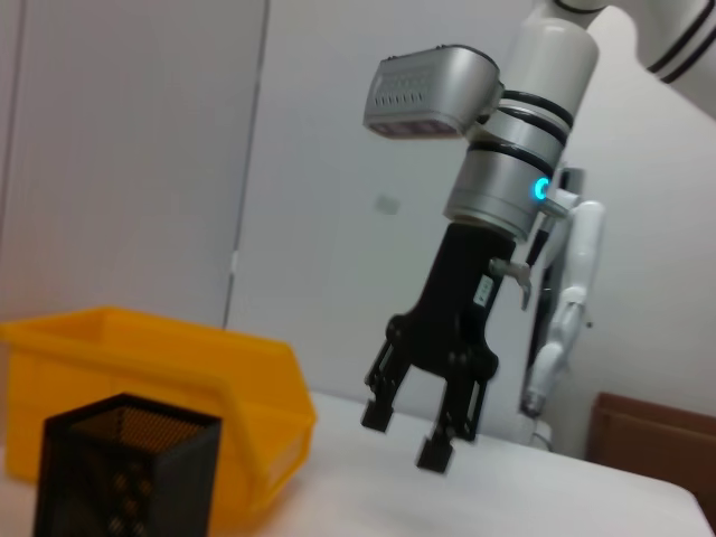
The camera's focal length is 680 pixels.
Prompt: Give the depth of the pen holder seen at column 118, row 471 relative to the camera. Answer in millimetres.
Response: 352 mm

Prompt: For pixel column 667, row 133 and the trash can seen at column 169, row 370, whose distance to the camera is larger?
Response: pixel column 667, row 133

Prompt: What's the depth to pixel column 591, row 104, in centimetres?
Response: 273.1 cm

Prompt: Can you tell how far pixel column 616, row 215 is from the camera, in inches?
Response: 107.7 in

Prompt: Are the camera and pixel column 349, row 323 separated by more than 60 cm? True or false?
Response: true

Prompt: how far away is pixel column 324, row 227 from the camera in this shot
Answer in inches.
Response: 35.5 in

